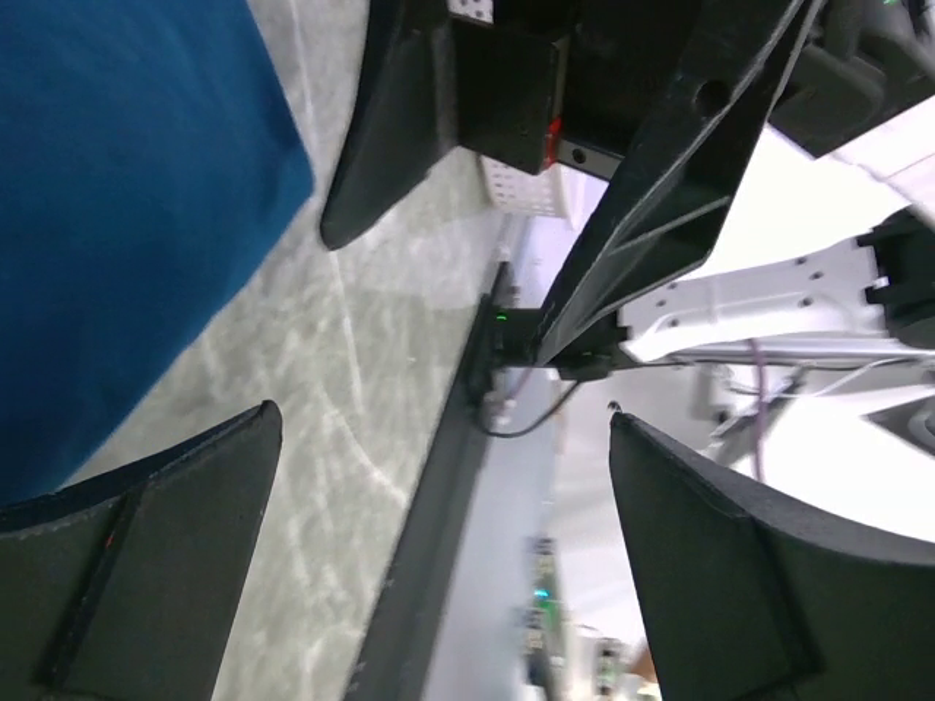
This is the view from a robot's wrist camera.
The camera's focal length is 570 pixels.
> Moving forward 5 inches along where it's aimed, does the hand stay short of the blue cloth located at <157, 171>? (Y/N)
N
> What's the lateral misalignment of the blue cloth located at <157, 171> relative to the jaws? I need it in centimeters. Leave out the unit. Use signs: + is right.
-10
